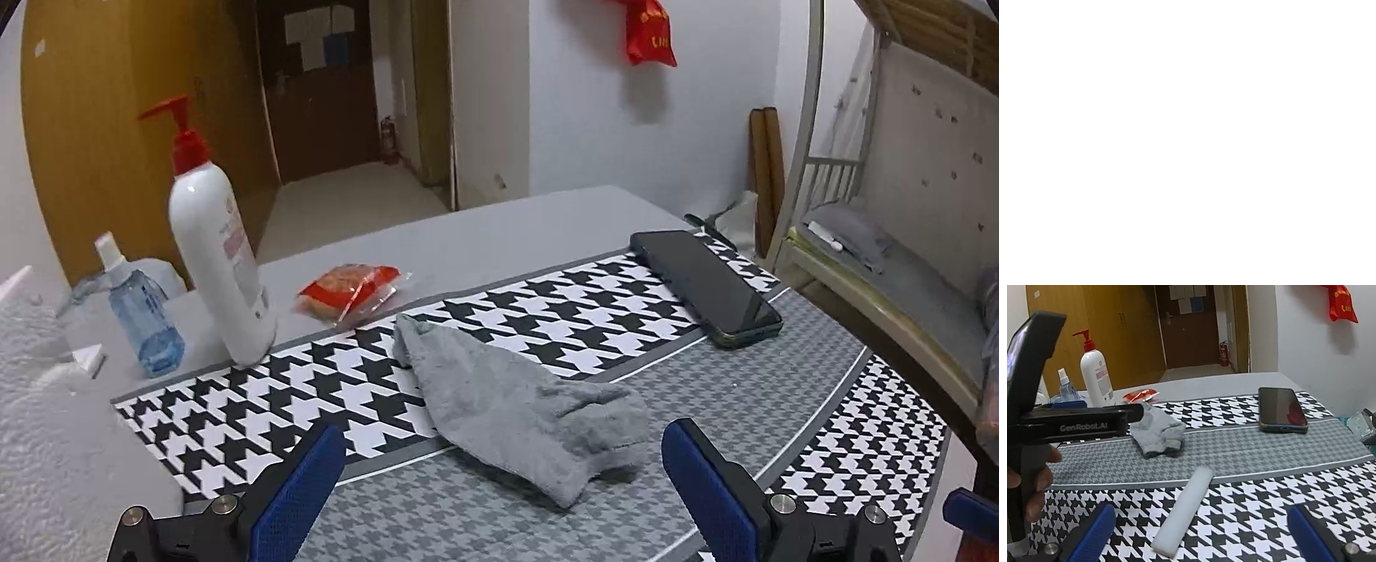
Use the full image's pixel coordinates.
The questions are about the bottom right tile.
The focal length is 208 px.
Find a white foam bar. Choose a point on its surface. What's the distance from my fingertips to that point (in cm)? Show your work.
Where the fingertips would meet: pixel (1202, 501), depth ≈ 12.9 cm
White foam bar: pixel (1185, 512), depth ≈ 18.7 cm
Ahead = object depth − fingertip depth = 18.7 − 12.9 = 5.8 cm
Right of the fingertips ≈ -1.5 cm
Down from the fingertips ≈ 2.7 cm
Straight-line distance = √(ahead² + right² + down²) = √(5.8² + (-1.5)² + 2.7²) = 6.6 cm
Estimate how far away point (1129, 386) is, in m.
1.991
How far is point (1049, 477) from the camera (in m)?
0.143
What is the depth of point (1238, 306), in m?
2.227
